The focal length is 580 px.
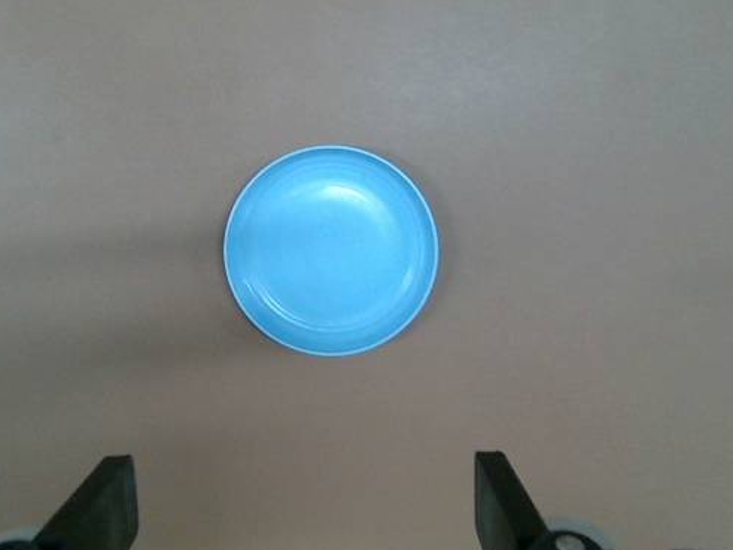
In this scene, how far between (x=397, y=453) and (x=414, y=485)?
4.1cm

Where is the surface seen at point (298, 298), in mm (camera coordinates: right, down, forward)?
(-66, 23, 557)

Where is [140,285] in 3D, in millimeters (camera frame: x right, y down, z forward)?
(-221, 10, 556)

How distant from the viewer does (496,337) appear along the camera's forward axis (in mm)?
578

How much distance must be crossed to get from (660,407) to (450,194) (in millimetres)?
309

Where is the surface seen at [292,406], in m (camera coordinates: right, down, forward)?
(-0.075, 0.133, 0.588)

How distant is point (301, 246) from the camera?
1.793ft

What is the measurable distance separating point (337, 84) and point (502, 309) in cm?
26.7

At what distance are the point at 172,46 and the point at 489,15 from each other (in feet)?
0.945

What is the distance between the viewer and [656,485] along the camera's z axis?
62.0 cm

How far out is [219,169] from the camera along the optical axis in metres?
0.533

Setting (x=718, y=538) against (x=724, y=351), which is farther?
(x=718, y=538)

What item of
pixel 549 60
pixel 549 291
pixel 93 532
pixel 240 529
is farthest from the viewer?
pixel 240 529

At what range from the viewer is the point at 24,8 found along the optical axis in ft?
1.629

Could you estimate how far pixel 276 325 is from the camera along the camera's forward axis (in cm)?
55.4

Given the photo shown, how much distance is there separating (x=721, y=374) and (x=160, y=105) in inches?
24.01

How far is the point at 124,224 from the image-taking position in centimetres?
54.2

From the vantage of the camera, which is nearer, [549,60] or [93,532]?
[93,532]

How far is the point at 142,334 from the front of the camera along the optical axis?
22.33 inches

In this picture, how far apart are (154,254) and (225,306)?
85 mm

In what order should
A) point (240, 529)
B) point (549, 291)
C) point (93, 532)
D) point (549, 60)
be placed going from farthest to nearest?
point (240, 529) → point (549, 291) → point (549, 60) → point (93, 532)

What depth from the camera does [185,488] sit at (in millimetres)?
606
